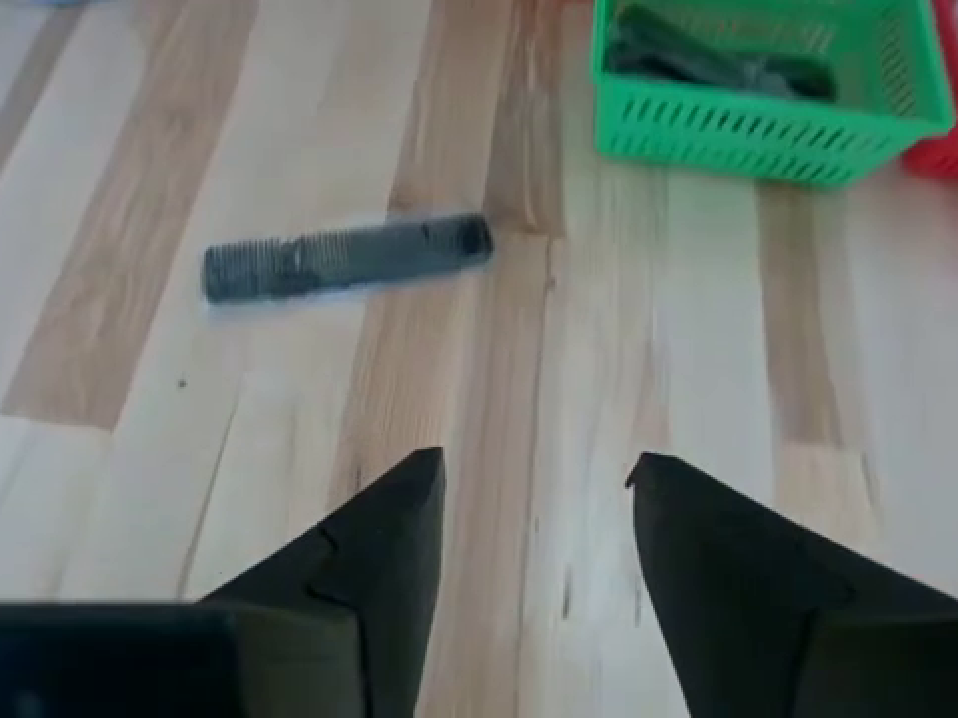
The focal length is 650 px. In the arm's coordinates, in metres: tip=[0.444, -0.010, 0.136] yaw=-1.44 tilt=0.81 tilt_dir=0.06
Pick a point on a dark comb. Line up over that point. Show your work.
Dark comb: pixel (408, 250)
Where the gripper would land: (480, 580)
Offset right in the image ≈ -0.033 m
Offset up in the image ≈ 0.140 m
Image right, in the arm's axes = (cos(yaw), sin(yaw)) = (cos(-1.44), sin(-1.44)) = (0.130, -0.991)
Image up, in the arm's axes = (-sin(yaw), cos(yaw)) = (0.991, 0.130)
Move = offset right × image right + offset up × image up = -0.033 × (0.130, -0.991) + 0.140 × (0.991, 0.130) = (0.134, 0.051) m
Goal = tip + move = (0.444, -0.010) + (0.134, 0.051) = (0.578, 0.041) m
Distance to move = √(0.134² + 0.051²) = 0.143 m
Lined up before the move (within 0.02 m)? 0.143 ≥ 0.02, so no
